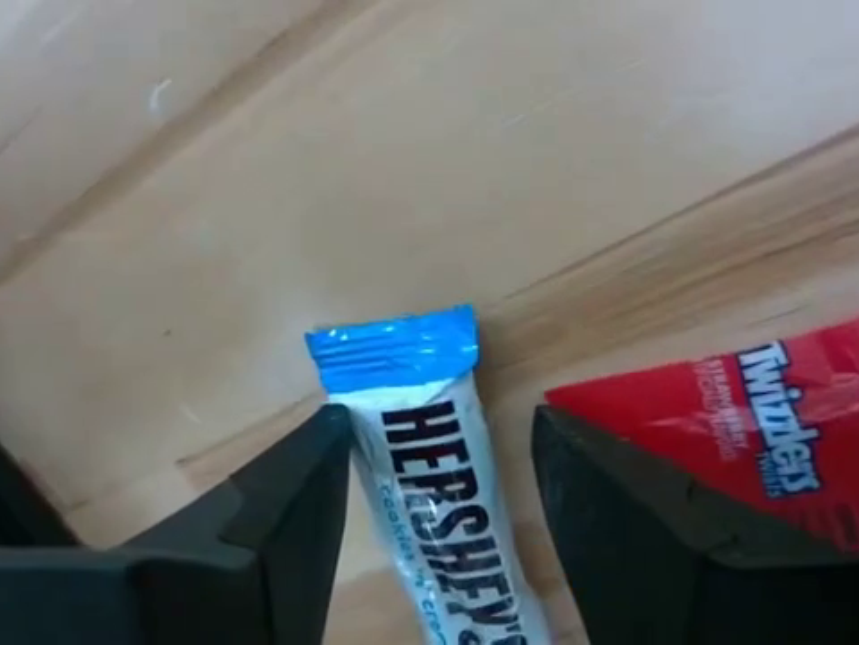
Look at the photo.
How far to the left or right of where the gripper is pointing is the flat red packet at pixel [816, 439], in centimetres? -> 5.8 centimetres to the right
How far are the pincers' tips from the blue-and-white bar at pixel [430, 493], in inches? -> 0.6 inches
